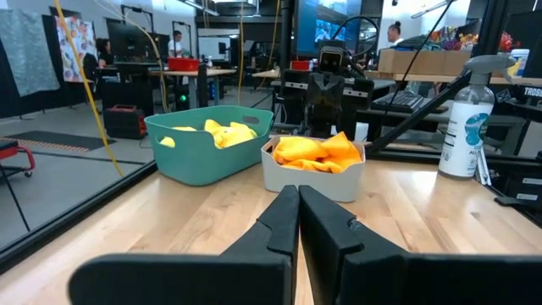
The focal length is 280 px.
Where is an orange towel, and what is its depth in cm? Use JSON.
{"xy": [303, 153], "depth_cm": 53.5}
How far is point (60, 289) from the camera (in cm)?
29.4
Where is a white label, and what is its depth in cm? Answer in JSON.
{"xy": [467, 125], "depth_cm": 58.2}
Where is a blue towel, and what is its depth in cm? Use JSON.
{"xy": [21, 24], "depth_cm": 415.5}
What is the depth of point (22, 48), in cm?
418.2
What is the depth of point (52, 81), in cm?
468.1
